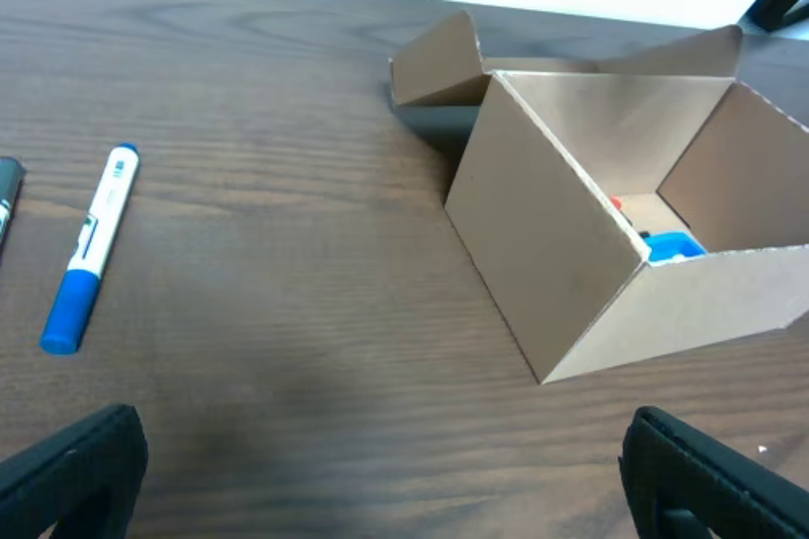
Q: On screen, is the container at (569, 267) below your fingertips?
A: No.
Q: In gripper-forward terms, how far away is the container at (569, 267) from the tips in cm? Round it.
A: 14cm.
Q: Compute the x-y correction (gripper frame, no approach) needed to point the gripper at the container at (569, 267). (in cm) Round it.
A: Right by 9cm, then down by 4cm.
